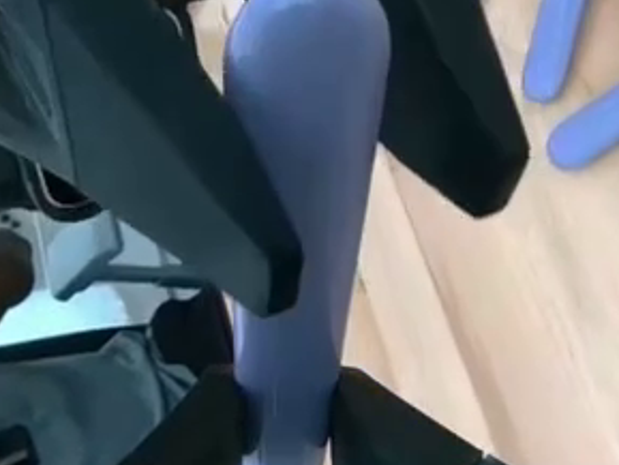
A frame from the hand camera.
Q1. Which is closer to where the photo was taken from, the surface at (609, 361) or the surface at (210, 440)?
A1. surface at (210, 440)

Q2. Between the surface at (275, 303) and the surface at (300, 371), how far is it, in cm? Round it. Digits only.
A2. 2

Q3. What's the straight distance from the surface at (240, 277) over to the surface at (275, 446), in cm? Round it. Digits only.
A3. 4

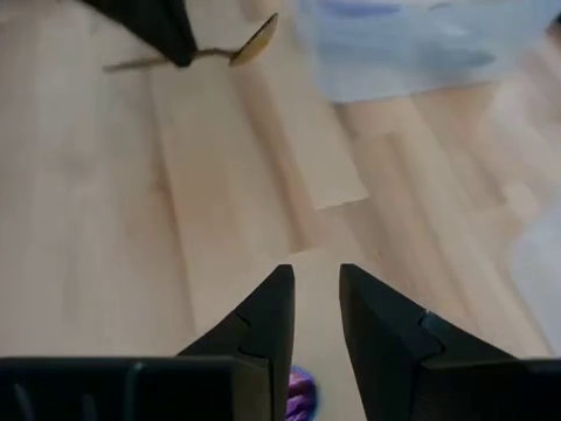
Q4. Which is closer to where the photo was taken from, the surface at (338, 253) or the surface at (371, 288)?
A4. surface at (371, 288)

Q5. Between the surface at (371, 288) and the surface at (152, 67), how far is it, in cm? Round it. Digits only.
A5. 30

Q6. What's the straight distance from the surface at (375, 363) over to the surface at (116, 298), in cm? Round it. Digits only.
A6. 19

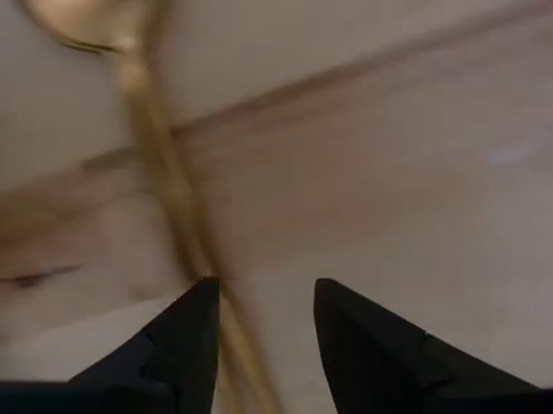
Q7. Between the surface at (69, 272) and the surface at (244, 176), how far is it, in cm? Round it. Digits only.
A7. 6

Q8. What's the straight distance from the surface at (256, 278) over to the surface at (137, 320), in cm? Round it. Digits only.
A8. 4

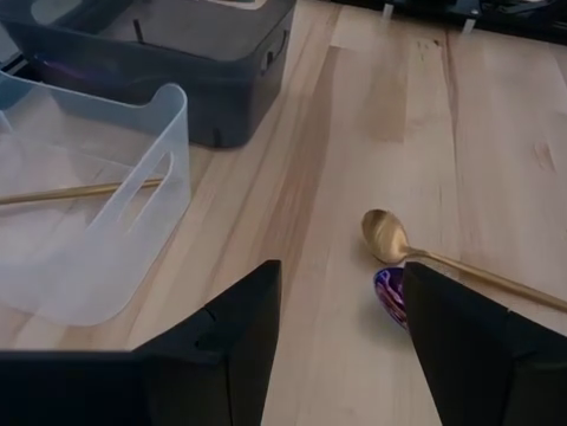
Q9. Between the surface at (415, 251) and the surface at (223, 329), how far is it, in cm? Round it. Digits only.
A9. 22

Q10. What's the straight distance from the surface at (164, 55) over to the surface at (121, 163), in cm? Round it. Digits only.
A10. 9

